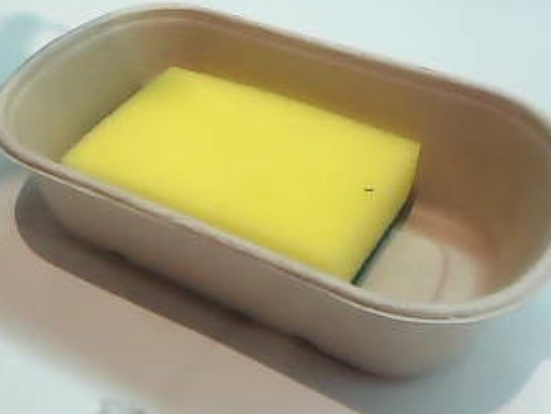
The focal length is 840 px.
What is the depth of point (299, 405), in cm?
24.0
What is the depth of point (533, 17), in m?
0.413
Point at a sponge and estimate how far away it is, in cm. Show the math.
Position in the image: (305, 181)
Opposite edges: (120, 105), (394, 216)
Size in pixels = √((394 − 120)² + (216 − 105)²) = 296 px
True size ≈ 10.2 cm
Distance from the camera = focal length × true size / size in pixels = 840 × 10.2 / 296 = 28.9 cm
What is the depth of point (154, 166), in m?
0.275
